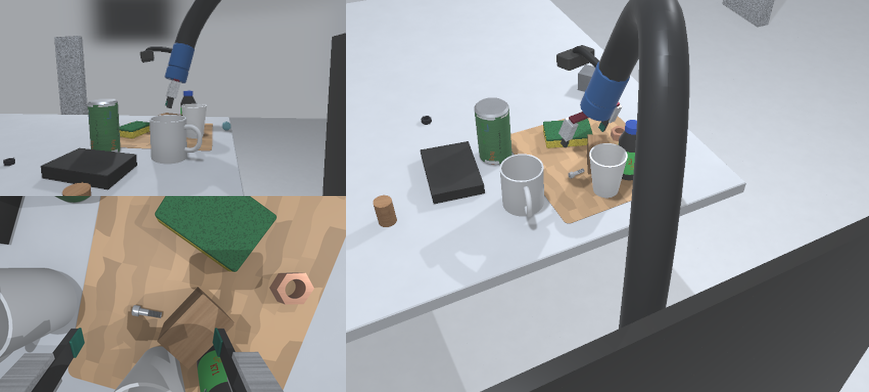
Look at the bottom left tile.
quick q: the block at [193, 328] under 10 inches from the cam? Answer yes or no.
yes

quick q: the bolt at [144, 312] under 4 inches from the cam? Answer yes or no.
no

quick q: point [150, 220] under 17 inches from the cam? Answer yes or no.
yes

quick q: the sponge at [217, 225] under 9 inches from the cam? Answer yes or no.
yes

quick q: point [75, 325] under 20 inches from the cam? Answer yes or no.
yes

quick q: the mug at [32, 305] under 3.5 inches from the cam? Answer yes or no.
no

